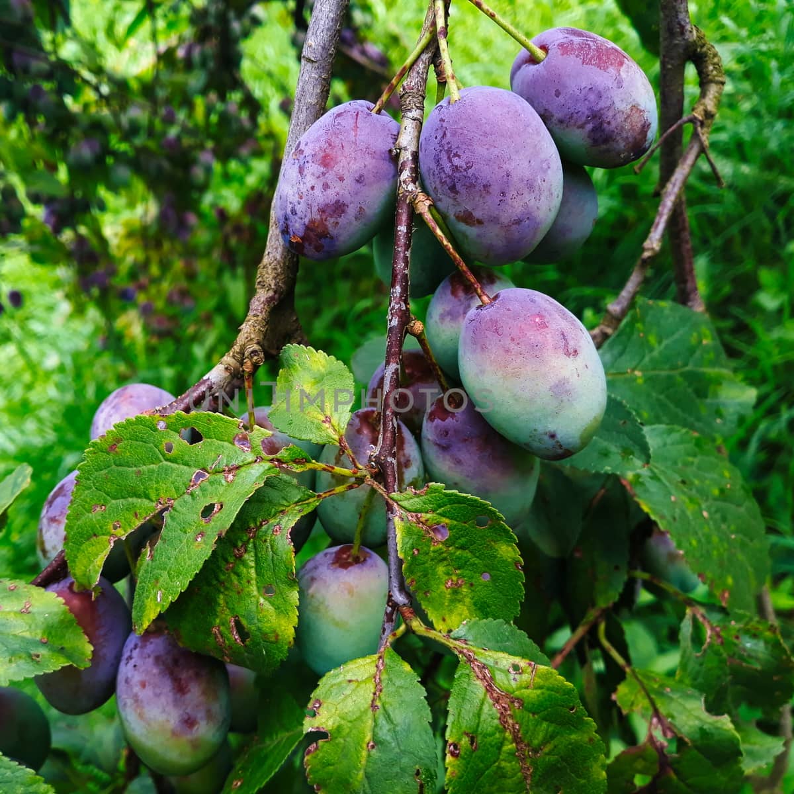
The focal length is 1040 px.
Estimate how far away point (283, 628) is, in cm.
24.4
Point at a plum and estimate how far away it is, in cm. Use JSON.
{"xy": [491, 173], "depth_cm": 25.3}
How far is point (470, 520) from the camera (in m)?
0.235
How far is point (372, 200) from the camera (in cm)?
26.6
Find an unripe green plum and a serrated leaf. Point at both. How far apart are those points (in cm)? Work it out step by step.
Unripe green plum: pixel (534, 372), depth ≈ 24.5 cm
Serrated leaf: pixel (157, 487), depth ≈ 24.9 cm
Offset in the image plane ≈ 9.3 cm
Depth offset = 24.9 − 24.5 = 0.4 cm
Straight-line distance = √(offset in the image plane² + depth offset²) = √(9.3² + 0.4²) = 9.3 cm
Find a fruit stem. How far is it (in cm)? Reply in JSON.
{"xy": [444, 243], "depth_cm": 24.3}
